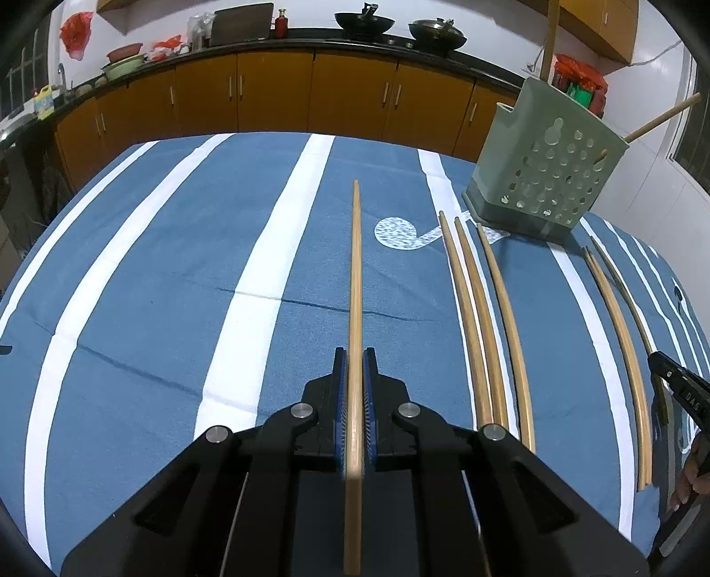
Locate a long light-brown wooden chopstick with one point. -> (356, 275)
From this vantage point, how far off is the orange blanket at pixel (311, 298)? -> no orange blanket in view
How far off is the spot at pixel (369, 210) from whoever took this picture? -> 21.5 centimeters
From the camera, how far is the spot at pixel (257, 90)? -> 102.8 centimeters
